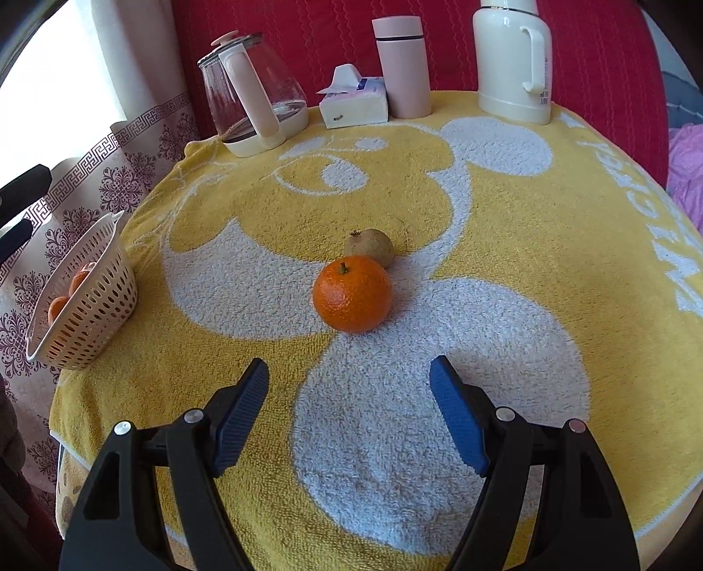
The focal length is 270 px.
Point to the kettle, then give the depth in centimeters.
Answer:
(251, 96), 24.5 centimeters

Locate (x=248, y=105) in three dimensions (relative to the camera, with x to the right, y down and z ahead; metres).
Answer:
(-0.122, -0.224, 0.255)

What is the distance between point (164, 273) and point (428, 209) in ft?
0.808

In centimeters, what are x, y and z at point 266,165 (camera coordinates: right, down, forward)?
(-9.9, -14.9, 29.0)

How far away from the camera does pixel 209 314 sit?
17.5 cm

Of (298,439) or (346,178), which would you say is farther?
(346,178)

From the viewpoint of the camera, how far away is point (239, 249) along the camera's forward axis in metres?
0.212

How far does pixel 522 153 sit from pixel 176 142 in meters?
0.869

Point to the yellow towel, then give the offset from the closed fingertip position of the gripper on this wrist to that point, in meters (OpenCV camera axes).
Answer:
(505,228), offset (0.107, -0.079, 0.034)

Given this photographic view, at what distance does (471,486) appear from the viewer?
0.082 metres

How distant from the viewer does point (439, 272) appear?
155 mm

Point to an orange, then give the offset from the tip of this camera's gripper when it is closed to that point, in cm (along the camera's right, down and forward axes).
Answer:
(352,294), offset (0.0, -3.4, -0.6)

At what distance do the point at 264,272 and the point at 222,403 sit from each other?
0.398 ft

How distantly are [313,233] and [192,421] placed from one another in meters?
0.160

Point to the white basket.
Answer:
(88, 316)

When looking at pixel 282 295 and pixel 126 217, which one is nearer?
pixel 282 295

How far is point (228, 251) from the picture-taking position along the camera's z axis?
21.6cm

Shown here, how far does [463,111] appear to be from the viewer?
31.4 cm

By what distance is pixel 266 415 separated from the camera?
12.4 centimetres

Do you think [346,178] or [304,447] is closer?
[304,447]

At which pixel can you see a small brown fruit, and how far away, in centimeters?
(369, 247), 15.0 centimeters

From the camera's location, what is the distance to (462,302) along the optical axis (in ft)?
0.458
